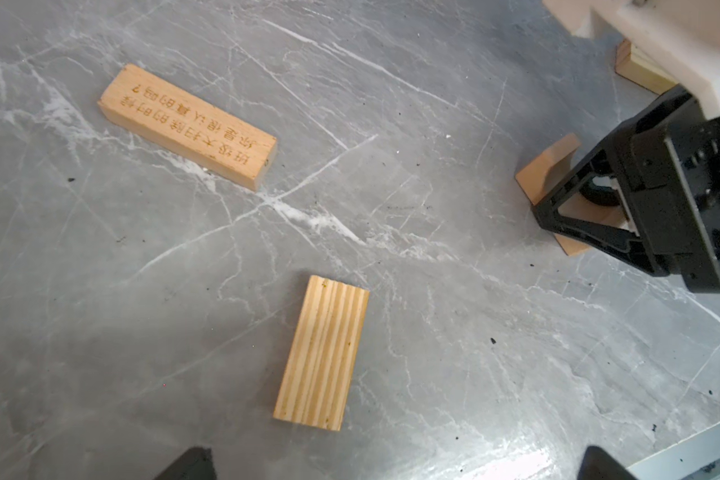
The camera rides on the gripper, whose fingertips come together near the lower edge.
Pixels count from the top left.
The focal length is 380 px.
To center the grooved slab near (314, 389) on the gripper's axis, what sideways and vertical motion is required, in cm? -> 3.4 cm left, 3.7 cm down.
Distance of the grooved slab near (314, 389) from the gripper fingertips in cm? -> Around 8.0 cm.
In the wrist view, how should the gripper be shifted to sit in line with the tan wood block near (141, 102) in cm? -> 11.6 cm left, 6.6 cm up.
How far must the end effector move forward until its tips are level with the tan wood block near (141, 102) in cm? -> Around 12.7 cm.
